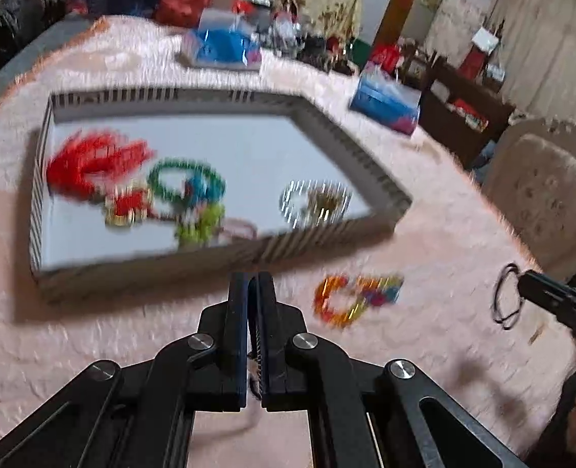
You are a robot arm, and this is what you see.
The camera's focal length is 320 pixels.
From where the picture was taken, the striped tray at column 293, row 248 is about 24 centimeters away.
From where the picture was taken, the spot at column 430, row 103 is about 104 centimeters away.
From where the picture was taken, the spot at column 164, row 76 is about 41 centimeters away.
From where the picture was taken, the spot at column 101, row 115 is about 28 centimeters away.
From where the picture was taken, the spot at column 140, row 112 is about 31 centimeters away.
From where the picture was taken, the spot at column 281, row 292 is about 23 centimeters away.
